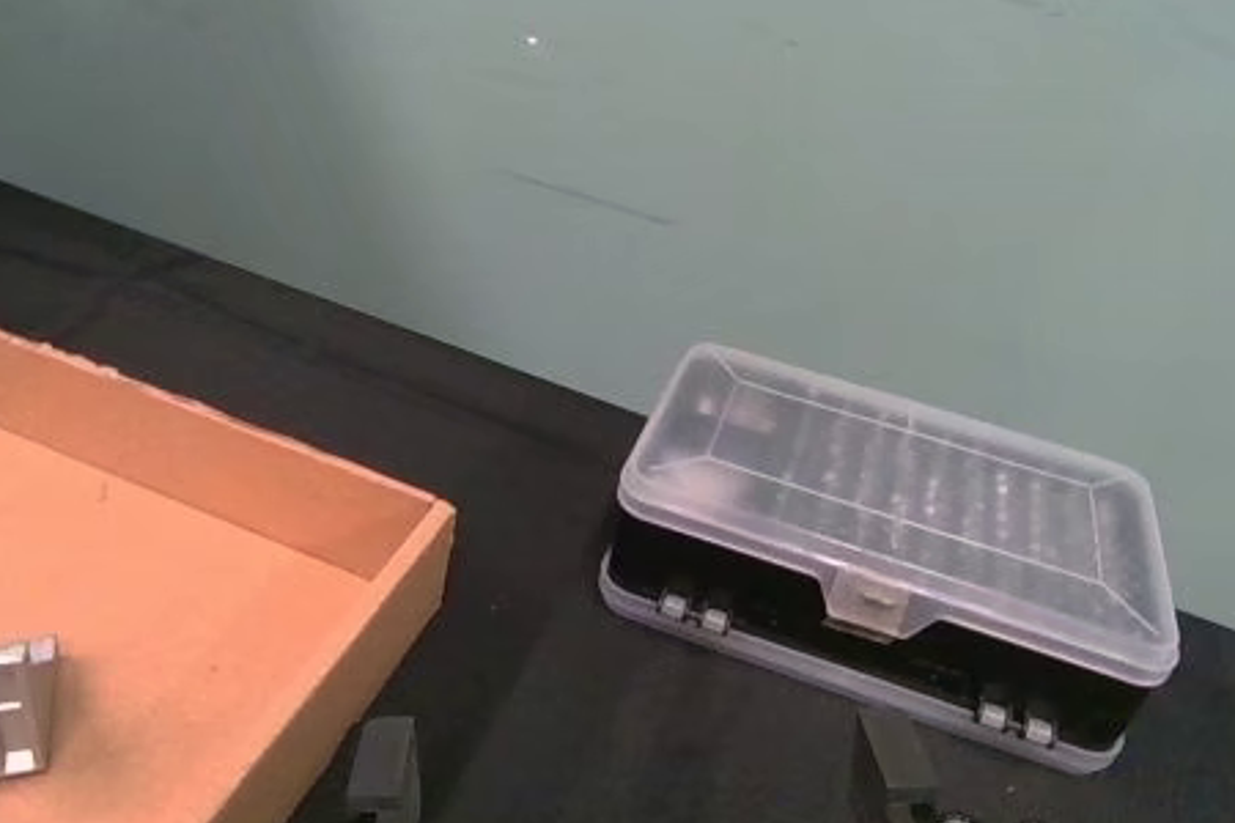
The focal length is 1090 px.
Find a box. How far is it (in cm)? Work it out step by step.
Pixel: (956, 571)
Endpoints: (629, 460), (1175, 645)
Span in pixels = sqrt((1175 - 629)^2 + (645 - 460)^2) = 576 px
Real span: about 15.4 cm
Depth = focal length * real span / span in pixels = 1090 * 15.4 / 576 = 29.1 cm
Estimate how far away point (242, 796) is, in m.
0.228
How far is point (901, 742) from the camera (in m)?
0.151
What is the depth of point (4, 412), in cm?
35.8
